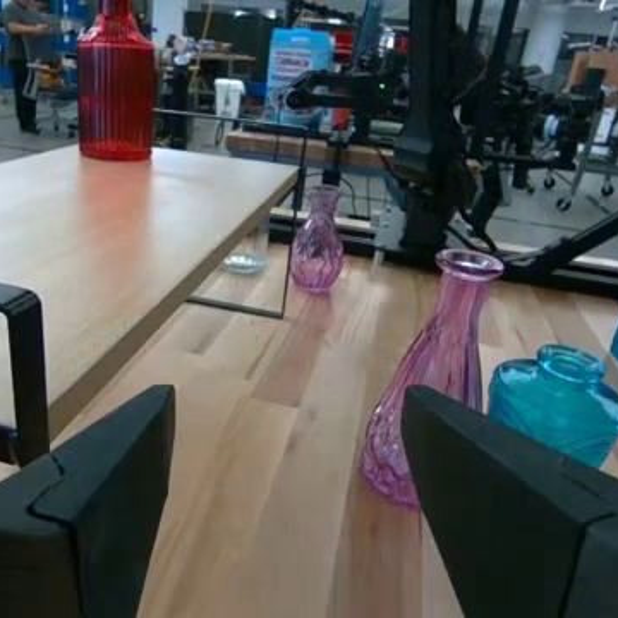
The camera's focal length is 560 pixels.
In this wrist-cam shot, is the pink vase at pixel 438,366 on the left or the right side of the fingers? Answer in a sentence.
I'd say right.
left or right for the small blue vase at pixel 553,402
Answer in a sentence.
That's right.
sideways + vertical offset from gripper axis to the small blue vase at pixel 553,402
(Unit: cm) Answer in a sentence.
The in-plane displacement from the gripper axis to the small blue vase at pixel 553,402 amounts to 15.0 cm to the right and 8.6 cm down.
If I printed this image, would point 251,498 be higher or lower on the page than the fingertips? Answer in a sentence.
In the image, point 251,498 appears lower than the fingertips.
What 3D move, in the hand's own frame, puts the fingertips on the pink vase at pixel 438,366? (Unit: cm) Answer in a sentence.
The fingertips will meet the pink vase at pixel 438,366 after a gripper-frame move of 9.3 cm to the right, 7.4 cm down and 17.6 cm forward.
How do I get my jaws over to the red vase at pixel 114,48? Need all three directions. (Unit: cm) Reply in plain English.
Roughly 10.9 cm to the left, 10.0 cm up and 35.4 cm forward.
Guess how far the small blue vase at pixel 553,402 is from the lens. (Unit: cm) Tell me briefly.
Around 28.8 cm.
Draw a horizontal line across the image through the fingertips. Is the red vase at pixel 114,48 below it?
No.
